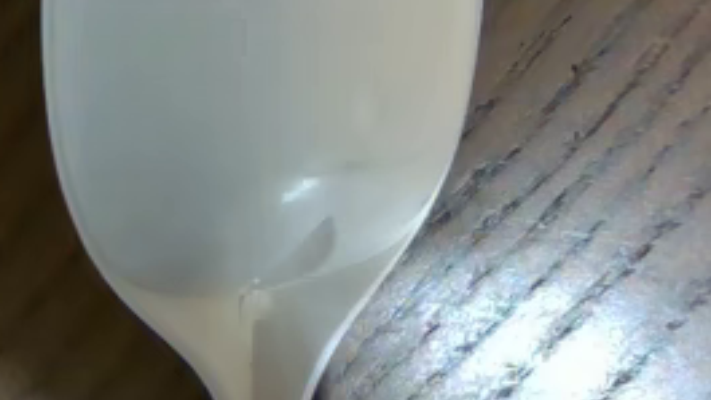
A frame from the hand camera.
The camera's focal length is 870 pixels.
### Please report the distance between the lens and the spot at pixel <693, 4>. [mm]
75 millimetres, roughly.

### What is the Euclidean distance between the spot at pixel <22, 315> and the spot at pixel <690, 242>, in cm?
6 centimetres

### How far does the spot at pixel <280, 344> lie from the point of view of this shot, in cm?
Roughly 9 centimetres from the viewpoint.

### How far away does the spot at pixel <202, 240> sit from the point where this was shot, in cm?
Approximately 8 centimetres.

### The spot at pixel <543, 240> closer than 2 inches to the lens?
No.

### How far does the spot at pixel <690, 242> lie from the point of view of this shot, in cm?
I'd say 8 centimetres.

